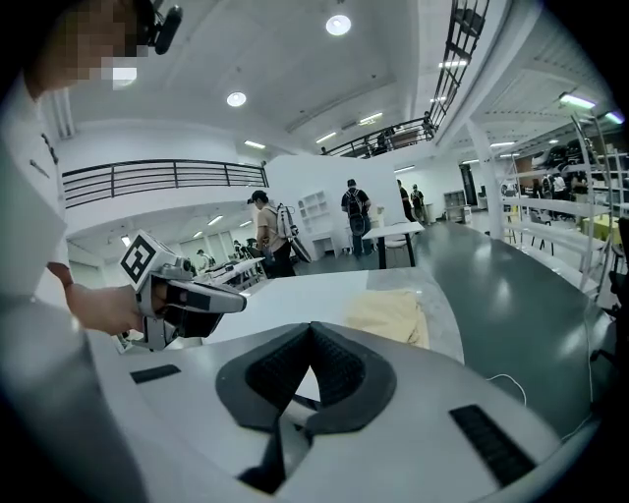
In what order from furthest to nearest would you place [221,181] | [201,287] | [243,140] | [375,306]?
[243,140] > [221,181] > [375,306] > [201,287]

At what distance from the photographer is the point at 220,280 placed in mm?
1835

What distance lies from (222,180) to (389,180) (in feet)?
15.48

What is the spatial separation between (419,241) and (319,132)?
7.67 meters

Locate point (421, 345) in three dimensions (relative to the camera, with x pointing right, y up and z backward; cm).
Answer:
(26.9, -23.8, -27.3)

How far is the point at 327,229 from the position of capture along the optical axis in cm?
434.0

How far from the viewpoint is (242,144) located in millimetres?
5635

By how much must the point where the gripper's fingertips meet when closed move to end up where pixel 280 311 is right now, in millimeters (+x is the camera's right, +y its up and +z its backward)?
(-133, -247, -546)

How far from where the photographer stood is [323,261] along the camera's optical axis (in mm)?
4025

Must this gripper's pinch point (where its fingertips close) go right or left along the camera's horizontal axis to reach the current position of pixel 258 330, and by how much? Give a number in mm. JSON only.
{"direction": "left", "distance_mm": 206}

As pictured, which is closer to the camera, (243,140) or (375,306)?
(375,306)

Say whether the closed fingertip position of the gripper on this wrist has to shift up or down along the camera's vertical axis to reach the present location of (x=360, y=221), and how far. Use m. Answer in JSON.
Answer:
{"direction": "up", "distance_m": 0.631}

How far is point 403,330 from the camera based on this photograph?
336mm

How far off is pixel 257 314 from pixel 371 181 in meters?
4.04

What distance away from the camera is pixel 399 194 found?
3353 millimetres

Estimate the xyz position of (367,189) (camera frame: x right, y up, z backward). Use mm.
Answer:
(1498, 1560, -3658)

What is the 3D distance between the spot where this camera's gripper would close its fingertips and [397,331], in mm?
385

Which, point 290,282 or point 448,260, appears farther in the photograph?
point 448,260

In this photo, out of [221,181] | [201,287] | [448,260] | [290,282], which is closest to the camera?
[201,287]

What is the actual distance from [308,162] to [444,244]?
4268mm

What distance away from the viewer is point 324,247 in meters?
4.76

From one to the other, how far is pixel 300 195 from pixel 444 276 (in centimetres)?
420.4

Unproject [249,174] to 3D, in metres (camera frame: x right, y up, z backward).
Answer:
(-2.194, 2.617, -4.765)

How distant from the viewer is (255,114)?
4747 mm

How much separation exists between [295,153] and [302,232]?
492.3 centimetres

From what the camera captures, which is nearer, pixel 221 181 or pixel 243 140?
pixel 221 181

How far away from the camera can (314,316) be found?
550 mm
